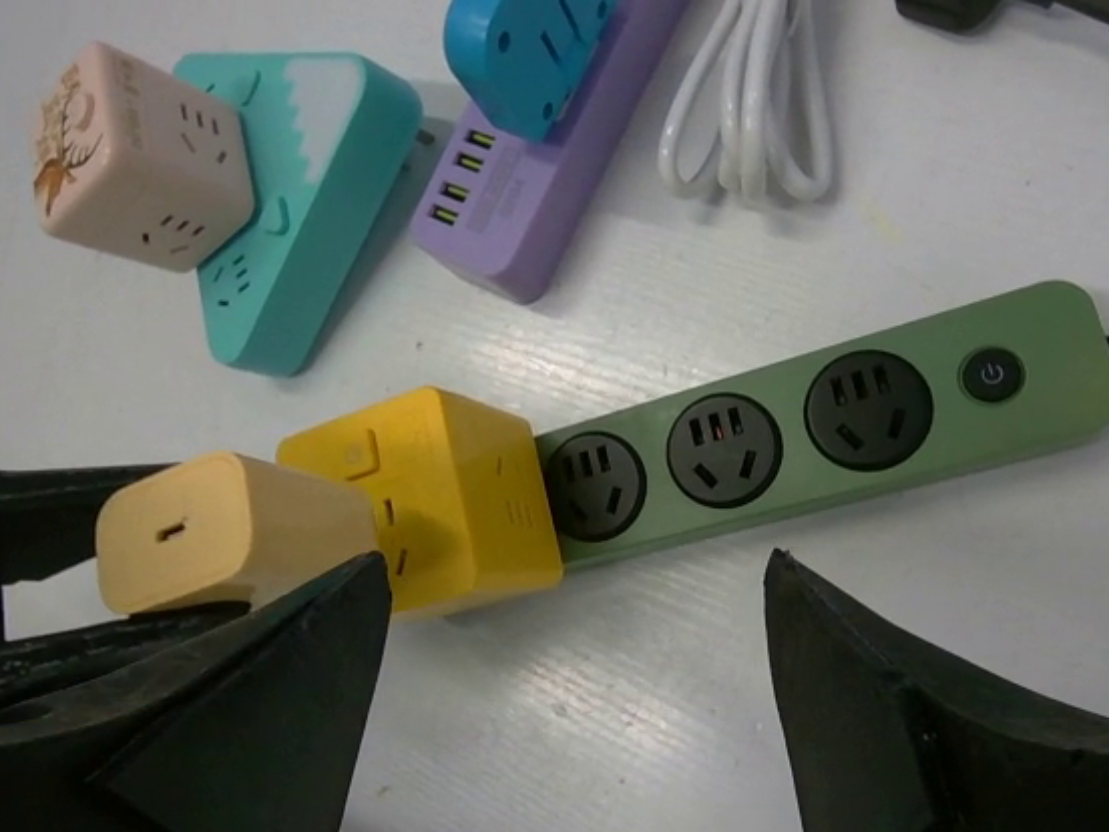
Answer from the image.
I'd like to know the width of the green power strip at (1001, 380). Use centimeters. Approx. 4.7 cm
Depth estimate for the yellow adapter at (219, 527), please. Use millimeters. Approx. 157 mm
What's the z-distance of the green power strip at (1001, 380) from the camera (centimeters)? Approx. 22.2 cm
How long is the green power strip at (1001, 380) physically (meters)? Approx. 0.169 m
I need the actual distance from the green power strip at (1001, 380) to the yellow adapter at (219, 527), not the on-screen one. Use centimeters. Approx. 20.4 cm
